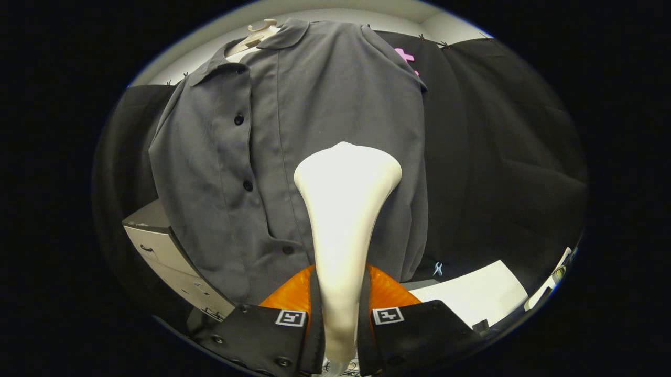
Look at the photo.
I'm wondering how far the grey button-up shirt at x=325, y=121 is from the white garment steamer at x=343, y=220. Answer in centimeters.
about 14.0 cm
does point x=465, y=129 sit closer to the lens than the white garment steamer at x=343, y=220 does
no
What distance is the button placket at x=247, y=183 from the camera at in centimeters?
about 20.0 cm
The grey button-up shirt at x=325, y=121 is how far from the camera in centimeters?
about 18.9 cm
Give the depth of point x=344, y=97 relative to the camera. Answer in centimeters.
about 18.3 cm
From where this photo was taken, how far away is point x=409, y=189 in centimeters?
about 19.6 cm
